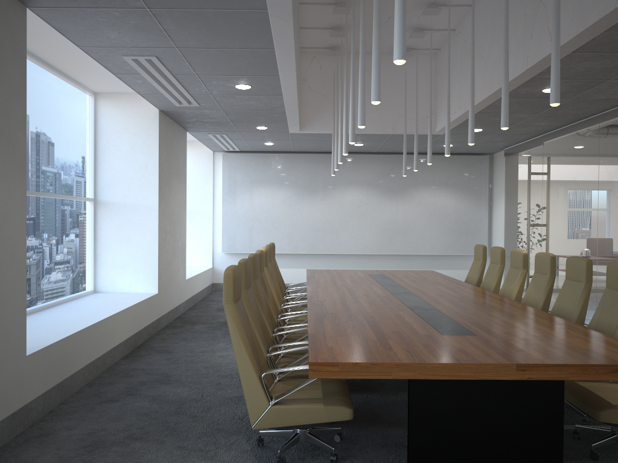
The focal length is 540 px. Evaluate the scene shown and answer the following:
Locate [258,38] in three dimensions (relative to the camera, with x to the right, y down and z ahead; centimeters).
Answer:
(-49, -185, 512)

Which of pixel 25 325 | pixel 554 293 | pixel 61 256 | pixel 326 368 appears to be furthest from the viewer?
pixel 554 293

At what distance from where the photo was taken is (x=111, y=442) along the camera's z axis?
4192mm

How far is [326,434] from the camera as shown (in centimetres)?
419

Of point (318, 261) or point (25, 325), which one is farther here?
point (318, 261)

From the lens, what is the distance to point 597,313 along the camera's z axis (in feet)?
16.7

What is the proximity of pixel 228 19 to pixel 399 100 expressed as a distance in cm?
614

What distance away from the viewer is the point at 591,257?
868 cm

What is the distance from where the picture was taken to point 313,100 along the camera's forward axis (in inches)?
403

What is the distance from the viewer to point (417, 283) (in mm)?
7544

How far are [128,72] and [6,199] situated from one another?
2.74 metres

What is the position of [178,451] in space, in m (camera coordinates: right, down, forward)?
(-0.98, 1.66, 4.04)

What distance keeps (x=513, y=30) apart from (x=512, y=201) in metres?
6.22

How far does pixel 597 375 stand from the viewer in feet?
10.7

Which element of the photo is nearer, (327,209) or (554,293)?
(554,293)

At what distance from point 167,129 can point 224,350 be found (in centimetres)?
394

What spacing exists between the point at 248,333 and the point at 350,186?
946cm

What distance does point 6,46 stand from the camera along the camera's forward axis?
4.14m

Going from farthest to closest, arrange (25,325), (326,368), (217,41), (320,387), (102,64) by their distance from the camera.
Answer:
1. (102,64)
2. (217,41)
3. (25,325)
4. (320,387)
5. (326,368)

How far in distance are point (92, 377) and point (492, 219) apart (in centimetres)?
1041

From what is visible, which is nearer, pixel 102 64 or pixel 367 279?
pixel 102 64

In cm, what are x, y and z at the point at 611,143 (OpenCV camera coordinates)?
(460, -135, 816)

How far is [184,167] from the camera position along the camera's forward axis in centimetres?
1023
